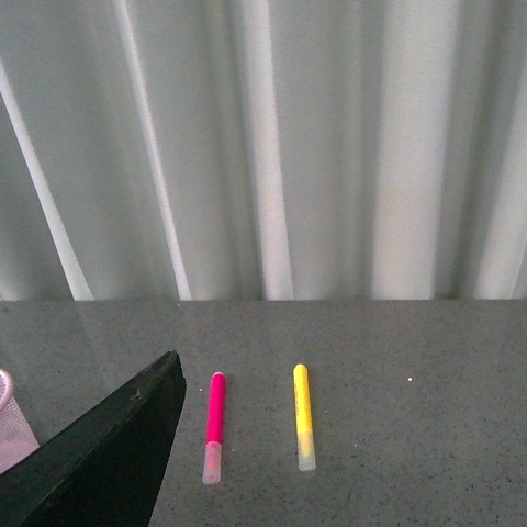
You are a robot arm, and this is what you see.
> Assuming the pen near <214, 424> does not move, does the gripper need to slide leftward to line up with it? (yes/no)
Yes.
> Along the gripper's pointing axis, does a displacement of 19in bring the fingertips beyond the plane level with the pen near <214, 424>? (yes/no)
Yes.
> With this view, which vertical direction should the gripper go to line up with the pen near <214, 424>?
down
